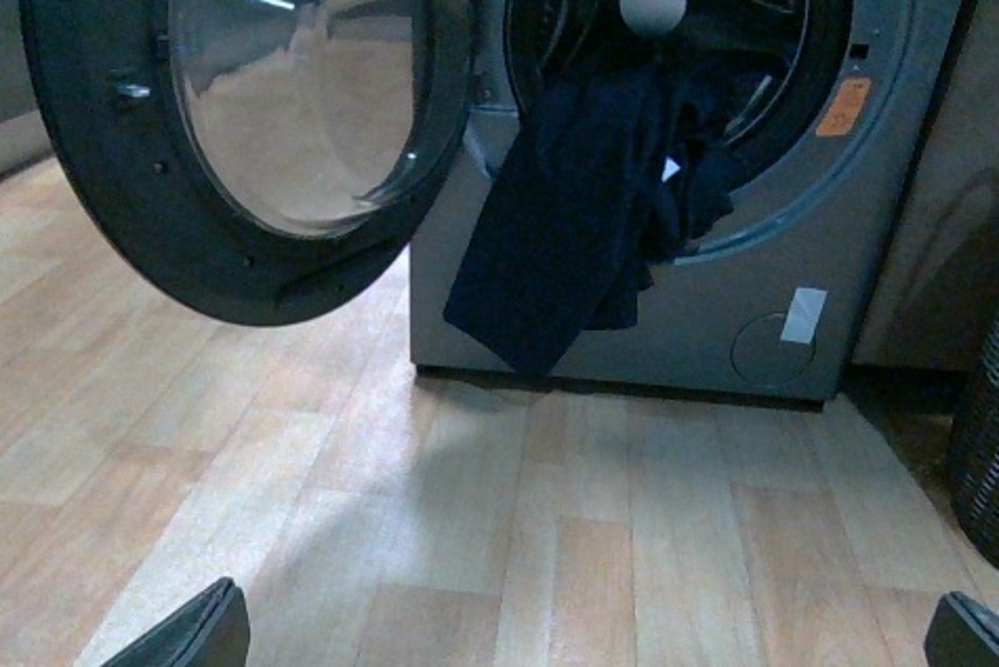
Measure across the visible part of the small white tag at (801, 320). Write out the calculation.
Physical size ≈ 7.4 cm
Edges: (795, 341), (813, 289)
Size in pixels = sqrt((813 - 795)^2 + (341 - 289)^2) = 55 px
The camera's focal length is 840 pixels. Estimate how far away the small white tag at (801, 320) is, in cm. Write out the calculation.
Distance from the camera = focal length * physical size / size in pixels = 840 * 7.4 / 55 = 113.0 cm
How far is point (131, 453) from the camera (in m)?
1.032
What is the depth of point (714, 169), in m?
1.012
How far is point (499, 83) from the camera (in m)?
0.975
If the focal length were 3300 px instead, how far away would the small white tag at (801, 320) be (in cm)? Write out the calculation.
Distance from the camera = focal length * physical size / size in pixels = 3300 * 7.4 / 55 = 444.0 cm
